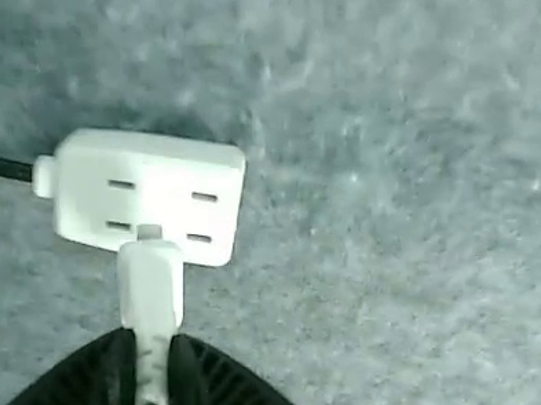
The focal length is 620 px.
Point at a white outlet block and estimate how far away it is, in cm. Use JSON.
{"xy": [149, 189], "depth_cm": 16.3}
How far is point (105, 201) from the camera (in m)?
0.17
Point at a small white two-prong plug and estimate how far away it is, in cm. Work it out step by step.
Location: (152, 288)
Opposite edges: (150, 225), (150, 402)
Span in pixels = 402 - 225 = 177 px
Actual span ~ 4.0 cm
Depth = focal length * actual span / span in pixels = 620 * 4.0 / 177 = 14.0 cm
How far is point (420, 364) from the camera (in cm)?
19.9
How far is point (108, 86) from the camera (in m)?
0.17
